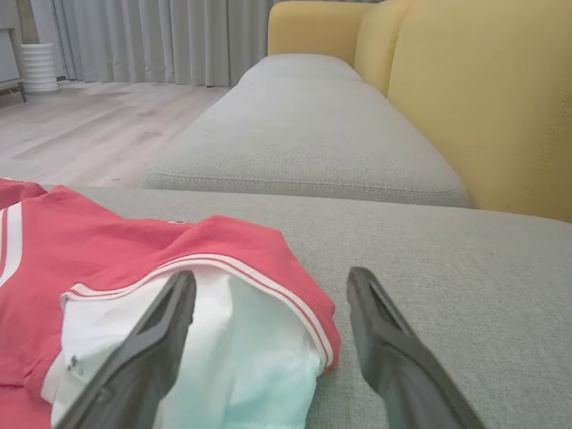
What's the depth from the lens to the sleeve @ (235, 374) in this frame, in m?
0.160 metres.
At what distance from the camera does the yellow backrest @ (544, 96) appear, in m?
0.533 metres.
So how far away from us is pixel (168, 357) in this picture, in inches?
3.2 inches.
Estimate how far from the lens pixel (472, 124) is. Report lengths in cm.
71.4 centimetres.
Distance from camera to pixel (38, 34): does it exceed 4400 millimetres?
No.
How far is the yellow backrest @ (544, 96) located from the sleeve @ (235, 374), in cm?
57.1 centimetres.
